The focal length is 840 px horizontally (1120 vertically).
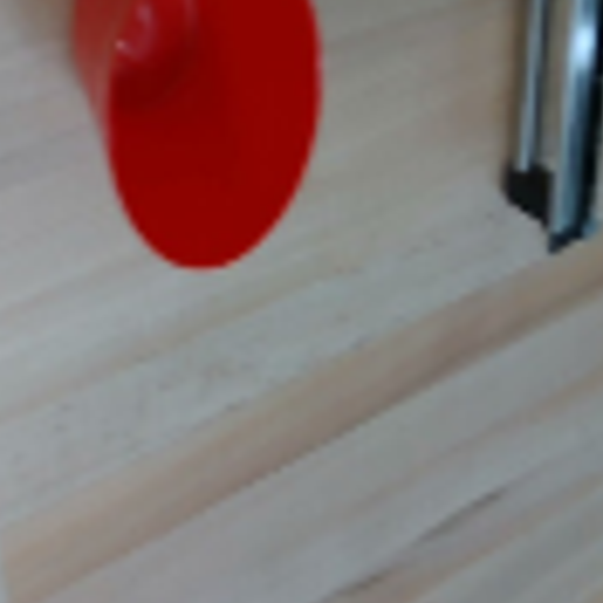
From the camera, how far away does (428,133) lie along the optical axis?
16.40 inches

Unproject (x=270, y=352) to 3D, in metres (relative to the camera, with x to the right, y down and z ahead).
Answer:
(-0.015, 0.018, 0.405)

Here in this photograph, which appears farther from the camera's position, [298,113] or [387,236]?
[387,236]

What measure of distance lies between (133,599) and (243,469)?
0.069 m

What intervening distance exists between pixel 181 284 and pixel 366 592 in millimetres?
205

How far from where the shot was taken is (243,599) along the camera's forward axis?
1.445ft

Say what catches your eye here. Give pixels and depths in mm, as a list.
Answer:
- cup (202, 85): 323 mm

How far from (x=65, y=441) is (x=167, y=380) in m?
0.049

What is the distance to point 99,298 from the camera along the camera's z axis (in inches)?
13.67

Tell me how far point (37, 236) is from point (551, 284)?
0.302 m

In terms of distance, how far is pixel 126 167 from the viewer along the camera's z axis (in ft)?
0.954

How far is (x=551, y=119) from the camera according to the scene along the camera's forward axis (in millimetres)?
422

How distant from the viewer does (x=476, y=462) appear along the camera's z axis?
0.515 metres

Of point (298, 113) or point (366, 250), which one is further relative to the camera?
point (366, 250)

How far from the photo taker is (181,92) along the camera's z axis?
1.077 feet

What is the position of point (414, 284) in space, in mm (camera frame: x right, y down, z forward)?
(58, -7, 442)

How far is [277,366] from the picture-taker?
0.409 m
